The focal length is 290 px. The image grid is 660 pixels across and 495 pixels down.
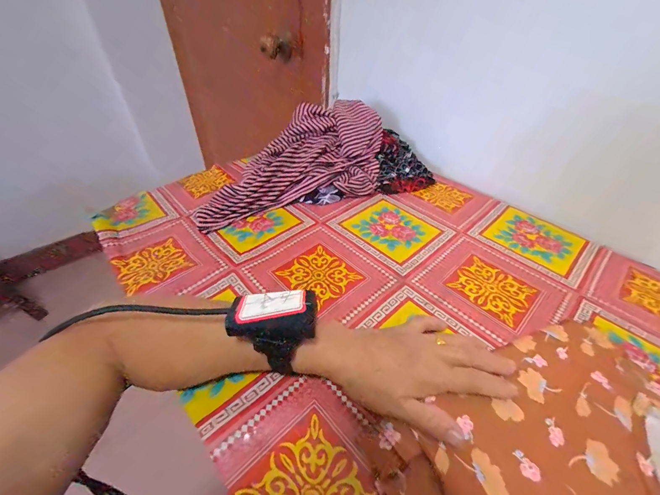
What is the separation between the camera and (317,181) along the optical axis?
481 millimetres

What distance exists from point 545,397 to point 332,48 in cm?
69.0

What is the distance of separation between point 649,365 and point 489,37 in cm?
70.0

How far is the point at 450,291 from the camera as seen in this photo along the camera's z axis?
35.9 centimetres

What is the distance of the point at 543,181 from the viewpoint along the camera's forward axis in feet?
2.551

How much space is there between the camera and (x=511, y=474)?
0.211m

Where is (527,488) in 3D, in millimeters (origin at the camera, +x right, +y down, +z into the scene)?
(140, 172, 205)

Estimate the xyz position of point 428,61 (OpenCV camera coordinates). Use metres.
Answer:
(0.236, -0.449, 0.695)

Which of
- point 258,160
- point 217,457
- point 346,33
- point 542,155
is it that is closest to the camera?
point 217,457

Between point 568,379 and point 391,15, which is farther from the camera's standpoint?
point 391,15

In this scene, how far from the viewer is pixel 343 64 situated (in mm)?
646

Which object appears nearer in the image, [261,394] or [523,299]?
[261,394]

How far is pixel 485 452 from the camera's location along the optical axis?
22.1cm

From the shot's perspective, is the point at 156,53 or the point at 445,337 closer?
the point at 445,337

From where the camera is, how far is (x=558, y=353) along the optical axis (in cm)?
28.1

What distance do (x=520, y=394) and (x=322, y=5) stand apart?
0.728m

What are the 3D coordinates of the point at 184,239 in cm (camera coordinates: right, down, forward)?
(-21.2, -1.2, 41.9)

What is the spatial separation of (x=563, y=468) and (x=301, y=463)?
19.8cm

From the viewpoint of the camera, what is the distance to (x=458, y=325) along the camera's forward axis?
1.057 feet

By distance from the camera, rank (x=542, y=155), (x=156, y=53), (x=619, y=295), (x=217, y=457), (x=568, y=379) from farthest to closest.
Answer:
(x=542, y=155) → (x=619, y=295) → (x=156, y=53) → (x=568, y=379) → (x=217, y=457)

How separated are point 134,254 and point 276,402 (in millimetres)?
291

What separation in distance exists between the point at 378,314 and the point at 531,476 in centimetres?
17.6

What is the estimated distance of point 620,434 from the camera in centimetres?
23.5
